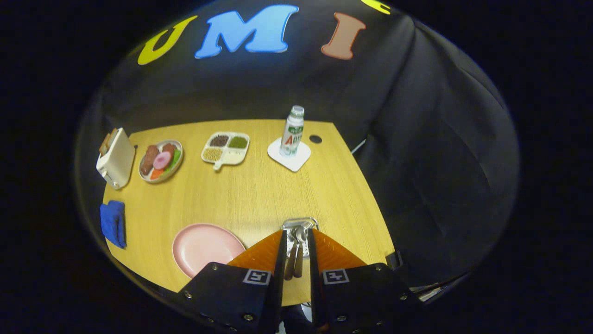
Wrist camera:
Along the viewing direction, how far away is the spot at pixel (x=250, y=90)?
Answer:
Estimated at 0.515 metres.
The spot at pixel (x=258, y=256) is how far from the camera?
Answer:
That's 0.088 metres.
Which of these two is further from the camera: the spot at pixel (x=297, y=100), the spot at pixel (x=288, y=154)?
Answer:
It would be the spot at pixel (x=297, y=100).
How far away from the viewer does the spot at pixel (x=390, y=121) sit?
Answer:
It's roughly 0.658 metres from the lens.
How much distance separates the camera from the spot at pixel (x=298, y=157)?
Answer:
Roughly 0.537 metres from the viewpoint.
